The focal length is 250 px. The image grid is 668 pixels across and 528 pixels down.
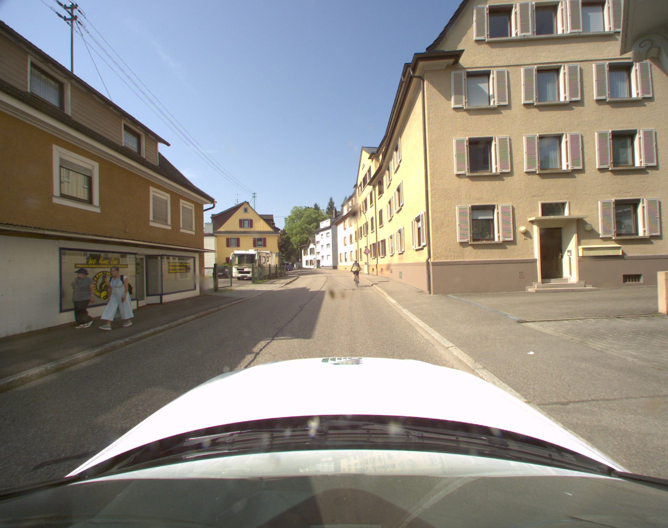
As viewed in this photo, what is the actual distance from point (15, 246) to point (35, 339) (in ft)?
7.11

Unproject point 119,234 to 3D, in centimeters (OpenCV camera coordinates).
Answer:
(-749, -95, 855)

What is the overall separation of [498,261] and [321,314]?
786 centimetres

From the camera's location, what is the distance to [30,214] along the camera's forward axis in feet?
19.8

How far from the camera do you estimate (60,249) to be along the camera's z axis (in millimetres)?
6673

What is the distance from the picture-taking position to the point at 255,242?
3556cm

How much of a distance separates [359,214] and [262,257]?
49.2 feet

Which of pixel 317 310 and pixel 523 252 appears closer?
pixel 317 310

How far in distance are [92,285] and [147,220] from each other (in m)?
3.88

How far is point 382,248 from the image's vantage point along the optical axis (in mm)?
24401

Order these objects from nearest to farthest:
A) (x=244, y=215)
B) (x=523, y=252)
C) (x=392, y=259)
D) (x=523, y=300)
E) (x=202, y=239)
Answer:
1. (x=523, y=300)
2. (x=523, y=252)
3. (x=202, y=239)
4. (x=392, y=259)
5. (x=244, y=215)

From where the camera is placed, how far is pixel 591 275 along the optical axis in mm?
10316

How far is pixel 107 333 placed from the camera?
20.3 ft

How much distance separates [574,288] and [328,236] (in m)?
55.9

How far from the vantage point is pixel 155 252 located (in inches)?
404

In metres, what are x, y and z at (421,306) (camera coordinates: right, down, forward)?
(2.77, 1.46, 8.35)

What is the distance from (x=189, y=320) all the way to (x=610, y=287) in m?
16.1

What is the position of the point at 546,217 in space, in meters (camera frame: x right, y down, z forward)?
(9.85, -2.12, 11.84)

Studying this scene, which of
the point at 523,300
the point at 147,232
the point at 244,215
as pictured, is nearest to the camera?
the point at 523,300

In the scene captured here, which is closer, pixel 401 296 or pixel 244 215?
pixel 401 296

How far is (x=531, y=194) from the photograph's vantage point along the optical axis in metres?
10.5

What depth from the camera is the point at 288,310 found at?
8.50 meters

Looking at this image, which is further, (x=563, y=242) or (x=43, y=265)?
(x=563, y=242)
